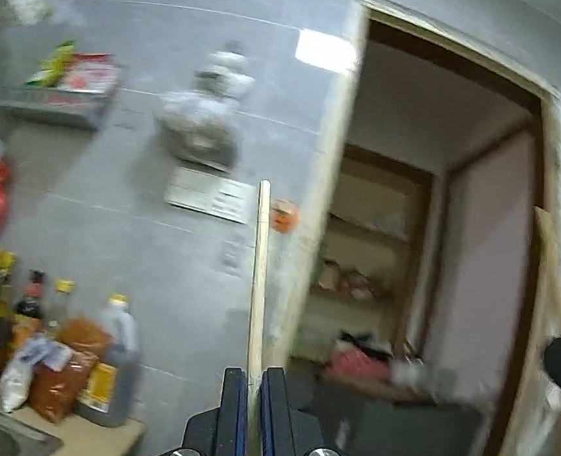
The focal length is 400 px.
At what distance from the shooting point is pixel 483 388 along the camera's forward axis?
1.294m

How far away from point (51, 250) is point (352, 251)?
1.756 m

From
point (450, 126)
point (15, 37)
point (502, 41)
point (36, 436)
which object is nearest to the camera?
point (36, 436)

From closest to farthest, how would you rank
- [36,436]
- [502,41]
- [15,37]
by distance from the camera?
[36,436], [15,37], [502,41]

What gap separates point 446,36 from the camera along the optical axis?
105.0cm

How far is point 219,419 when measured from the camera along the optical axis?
0.096m

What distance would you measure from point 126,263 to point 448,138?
81.94 inches

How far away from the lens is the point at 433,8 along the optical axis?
106.7 cm

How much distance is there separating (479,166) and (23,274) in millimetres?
1976

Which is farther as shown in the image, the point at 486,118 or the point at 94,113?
the point at 486,118

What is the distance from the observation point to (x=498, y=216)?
157.3 centimetres

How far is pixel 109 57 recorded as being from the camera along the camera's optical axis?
87.8cm

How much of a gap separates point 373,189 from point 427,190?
335 millimetres

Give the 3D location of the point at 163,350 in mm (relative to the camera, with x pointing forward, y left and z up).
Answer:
(766, 239, -250)

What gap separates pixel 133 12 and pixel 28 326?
0.848 metres

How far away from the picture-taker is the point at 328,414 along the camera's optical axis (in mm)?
1369

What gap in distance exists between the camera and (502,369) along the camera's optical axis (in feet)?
3.991

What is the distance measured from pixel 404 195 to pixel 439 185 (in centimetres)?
23.3

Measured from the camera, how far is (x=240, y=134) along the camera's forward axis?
2.908 feet

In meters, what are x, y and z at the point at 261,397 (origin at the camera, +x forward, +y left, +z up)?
(0.112, 0.005, -0.051)

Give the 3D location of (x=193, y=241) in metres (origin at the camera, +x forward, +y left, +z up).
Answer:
(0.821, 0.181, -0.027)

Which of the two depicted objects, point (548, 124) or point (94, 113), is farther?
point (548, 124)

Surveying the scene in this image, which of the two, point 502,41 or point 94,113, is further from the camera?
point 502,41
